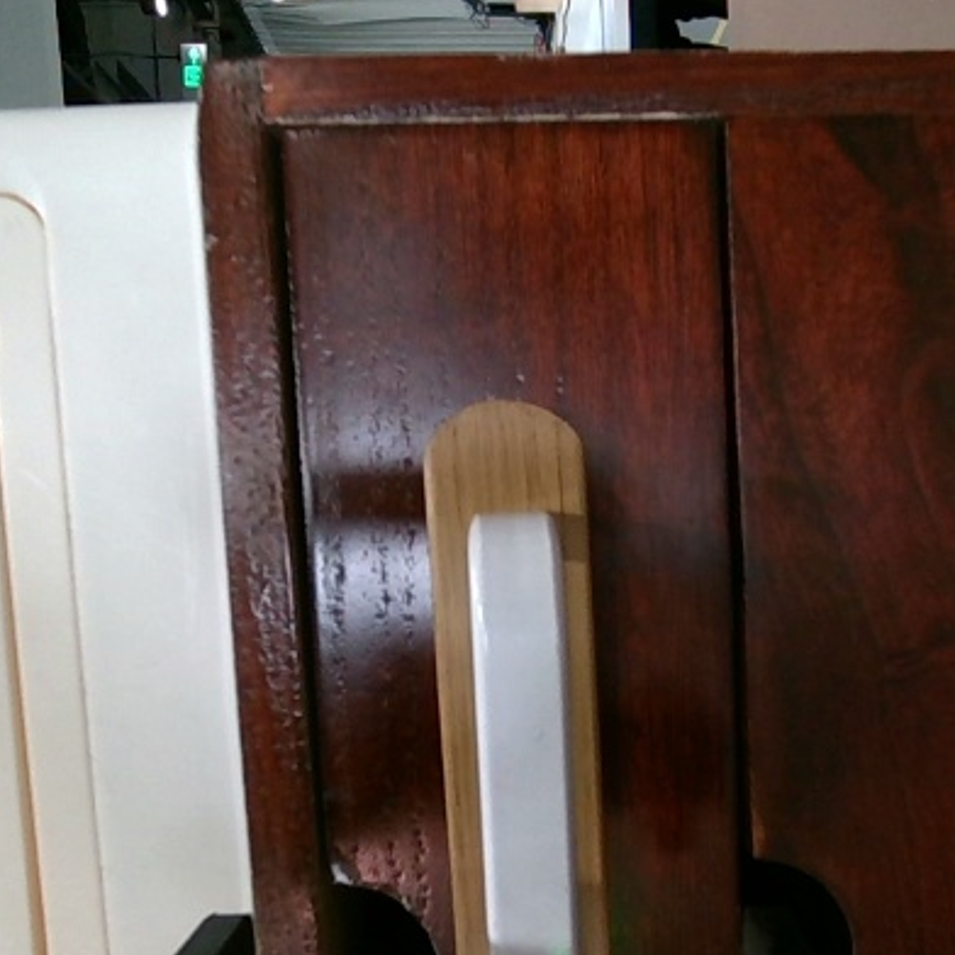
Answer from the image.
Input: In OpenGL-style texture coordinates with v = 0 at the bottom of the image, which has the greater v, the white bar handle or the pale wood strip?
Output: the pale wood strip
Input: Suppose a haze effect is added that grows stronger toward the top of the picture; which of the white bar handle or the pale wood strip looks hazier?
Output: the pale wood strip
